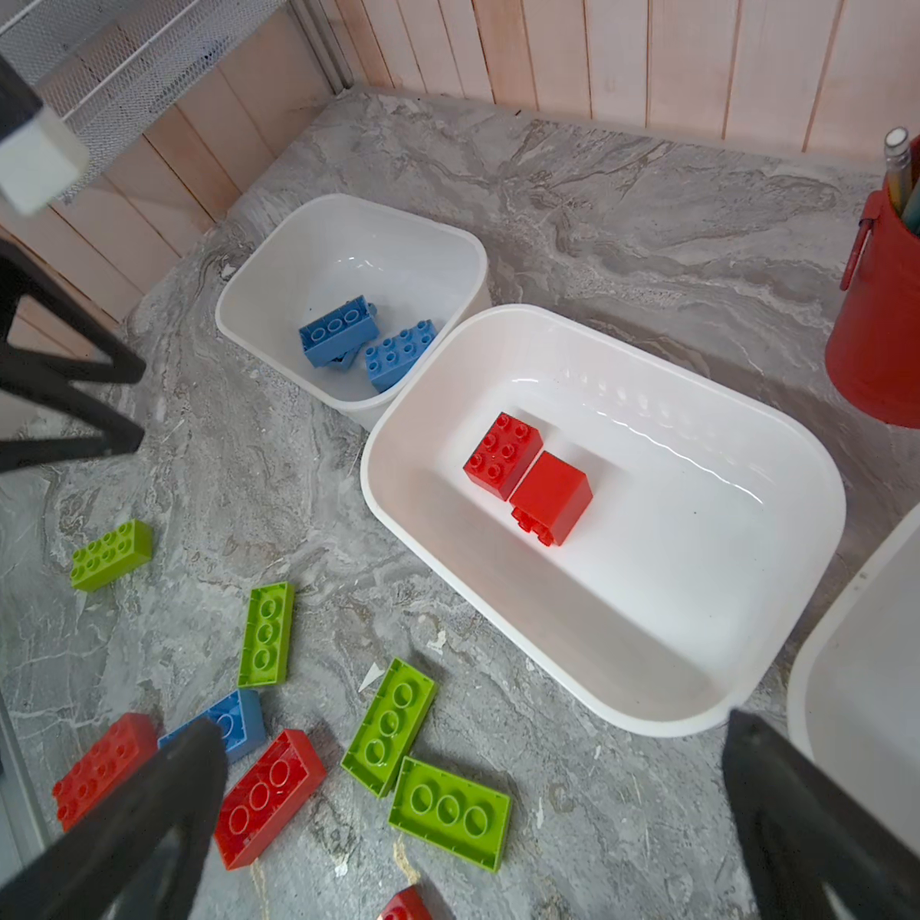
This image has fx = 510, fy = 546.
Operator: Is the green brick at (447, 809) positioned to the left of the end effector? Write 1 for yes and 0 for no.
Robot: 1
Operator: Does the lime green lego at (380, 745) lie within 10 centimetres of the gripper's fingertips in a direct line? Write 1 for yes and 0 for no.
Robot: 0
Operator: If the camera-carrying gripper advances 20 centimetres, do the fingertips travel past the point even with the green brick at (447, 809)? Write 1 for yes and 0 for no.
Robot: 1
